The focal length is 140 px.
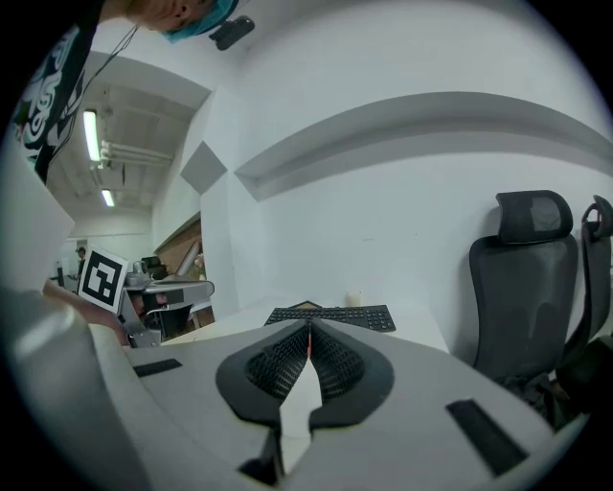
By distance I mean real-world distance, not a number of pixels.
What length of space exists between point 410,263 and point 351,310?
28.0 centimetres

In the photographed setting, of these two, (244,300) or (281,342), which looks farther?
(244,300)

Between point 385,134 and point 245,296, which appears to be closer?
point 385,134

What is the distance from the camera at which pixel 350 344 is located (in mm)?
67

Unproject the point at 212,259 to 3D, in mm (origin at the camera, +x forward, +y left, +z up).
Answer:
(820, 615, -82)

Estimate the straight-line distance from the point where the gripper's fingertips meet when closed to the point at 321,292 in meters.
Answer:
0.586

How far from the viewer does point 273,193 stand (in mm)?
775

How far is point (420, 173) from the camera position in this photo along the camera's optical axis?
16.79 inches

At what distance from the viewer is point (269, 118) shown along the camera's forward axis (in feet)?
1.821

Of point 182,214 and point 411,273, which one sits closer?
point 411,273

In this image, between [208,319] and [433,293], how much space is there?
224.4cm

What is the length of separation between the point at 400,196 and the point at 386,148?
0.209m

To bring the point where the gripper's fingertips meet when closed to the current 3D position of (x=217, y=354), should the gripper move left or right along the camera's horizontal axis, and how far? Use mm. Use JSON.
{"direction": "left", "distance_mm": 36}

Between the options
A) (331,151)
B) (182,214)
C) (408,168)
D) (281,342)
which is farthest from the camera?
(182,214)

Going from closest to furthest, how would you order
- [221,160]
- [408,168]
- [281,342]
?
[281,342], [408,168], [221,160]

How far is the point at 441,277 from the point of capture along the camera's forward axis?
0.416 meters

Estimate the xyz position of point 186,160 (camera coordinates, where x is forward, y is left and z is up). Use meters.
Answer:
(0.681, 0.785, 0.549)

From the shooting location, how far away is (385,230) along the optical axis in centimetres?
51.4

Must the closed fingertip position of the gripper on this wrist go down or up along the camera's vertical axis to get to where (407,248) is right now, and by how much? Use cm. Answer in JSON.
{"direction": "up", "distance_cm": 4.5}

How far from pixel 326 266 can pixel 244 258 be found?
1.427 feet

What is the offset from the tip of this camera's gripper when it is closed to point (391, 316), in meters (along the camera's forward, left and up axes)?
(0.317, -0.284, -0.184)

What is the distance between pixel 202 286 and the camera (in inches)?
7.09

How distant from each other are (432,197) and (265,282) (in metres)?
0.917

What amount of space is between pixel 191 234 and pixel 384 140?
2.162 m

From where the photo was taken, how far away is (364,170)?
53.2 centimetres

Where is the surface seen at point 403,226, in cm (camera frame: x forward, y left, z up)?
(47.9, -34.9, 7.3)

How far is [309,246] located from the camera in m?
0.680
